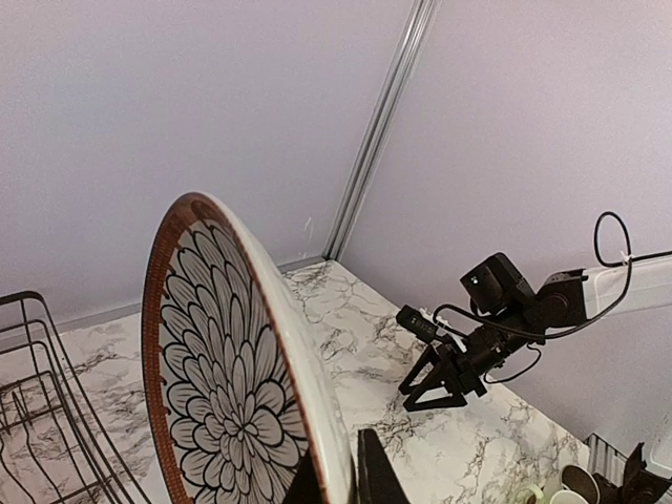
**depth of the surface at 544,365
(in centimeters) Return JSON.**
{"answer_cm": 59.9}

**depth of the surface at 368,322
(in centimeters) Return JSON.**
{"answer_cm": 65.6}

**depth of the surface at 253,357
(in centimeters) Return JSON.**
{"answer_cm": 13.3}

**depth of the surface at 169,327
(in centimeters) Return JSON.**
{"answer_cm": 17.6}

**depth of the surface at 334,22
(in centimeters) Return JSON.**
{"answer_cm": 49.5}

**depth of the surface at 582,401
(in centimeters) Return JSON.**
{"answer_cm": 55.3}

